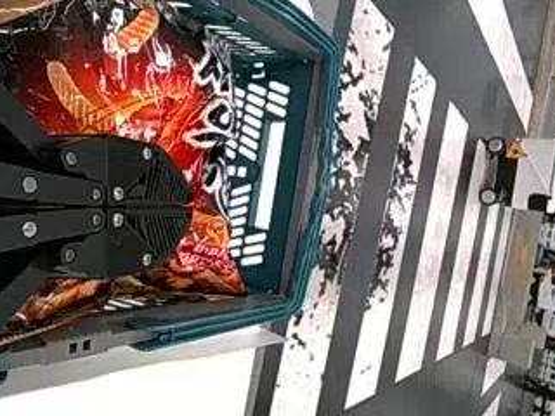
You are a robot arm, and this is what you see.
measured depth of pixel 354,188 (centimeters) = 202
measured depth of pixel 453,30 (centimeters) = 272
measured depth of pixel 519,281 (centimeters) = 608
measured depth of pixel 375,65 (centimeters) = 200
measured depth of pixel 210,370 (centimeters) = 44
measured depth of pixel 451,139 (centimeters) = 302
